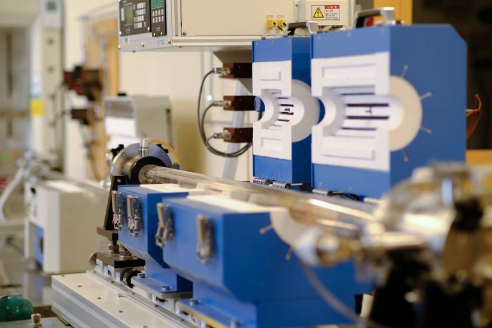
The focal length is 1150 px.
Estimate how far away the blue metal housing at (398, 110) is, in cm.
207.8
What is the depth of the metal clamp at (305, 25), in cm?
269.3
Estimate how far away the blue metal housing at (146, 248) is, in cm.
238.9
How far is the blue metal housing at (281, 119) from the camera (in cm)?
249.1
